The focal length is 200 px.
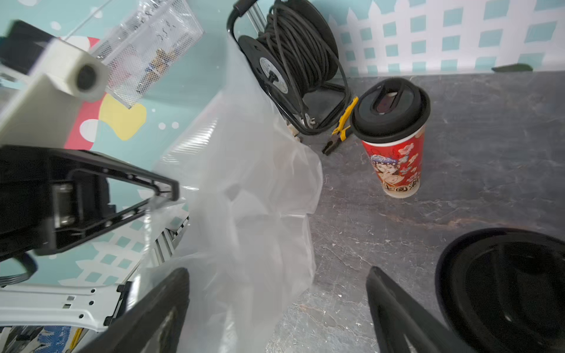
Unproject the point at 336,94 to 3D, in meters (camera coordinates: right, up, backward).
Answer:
(0.177, 0.216, -0.595)

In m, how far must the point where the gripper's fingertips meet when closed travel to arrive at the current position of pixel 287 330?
0.309

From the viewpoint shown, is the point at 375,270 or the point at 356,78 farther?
the point at 356,78

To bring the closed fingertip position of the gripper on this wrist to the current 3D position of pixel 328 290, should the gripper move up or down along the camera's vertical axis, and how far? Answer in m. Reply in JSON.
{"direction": "down", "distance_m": 0.137}

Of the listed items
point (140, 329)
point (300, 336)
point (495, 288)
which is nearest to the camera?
point (140, 329)

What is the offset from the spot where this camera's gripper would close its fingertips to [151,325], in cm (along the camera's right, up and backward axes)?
(-4.9, -0.4, 2.0)

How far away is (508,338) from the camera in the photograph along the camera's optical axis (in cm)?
11.0

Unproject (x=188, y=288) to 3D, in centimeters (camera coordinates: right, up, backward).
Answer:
(-4.5, -5.5, -10.0)

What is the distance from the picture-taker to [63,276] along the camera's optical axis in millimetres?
560

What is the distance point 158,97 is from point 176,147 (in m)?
0.525

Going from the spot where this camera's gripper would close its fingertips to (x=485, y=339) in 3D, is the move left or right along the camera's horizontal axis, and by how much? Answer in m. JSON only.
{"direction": "right", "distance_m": 0.118}

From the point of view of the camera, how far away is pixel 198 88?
64.6 cm

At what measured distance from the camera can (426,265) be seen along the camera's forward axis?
284mm

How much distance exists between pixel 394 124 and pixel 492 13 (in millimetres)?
356

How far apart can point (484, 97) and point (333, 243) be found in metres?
0.375

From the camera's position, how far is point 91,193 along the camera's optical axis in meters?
0.150

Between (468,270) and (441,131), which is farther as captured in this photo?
(441,131)

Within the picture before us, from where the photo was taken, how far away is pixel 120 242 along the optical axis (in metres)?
0.624

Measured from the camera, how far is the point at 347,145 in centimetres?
47.4

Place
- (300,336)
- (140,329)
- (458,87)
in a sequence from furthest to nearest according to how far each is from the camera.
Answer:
(458,87) > (300,336) > (140,329)

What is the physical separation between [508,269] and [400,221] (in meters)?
0.220

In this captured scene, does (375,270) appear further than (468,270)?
No

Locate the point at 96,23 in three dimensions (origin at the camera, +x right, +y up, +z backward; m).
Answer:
(-0.427, 0.324, -0.464)

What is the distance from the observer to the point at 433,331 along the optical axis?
0.200ft

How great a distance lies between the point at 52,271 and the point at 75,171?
26.45 inches

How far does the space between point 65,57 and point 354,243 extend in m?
0.406

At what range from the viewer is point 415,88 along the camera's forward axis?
22.9 cm
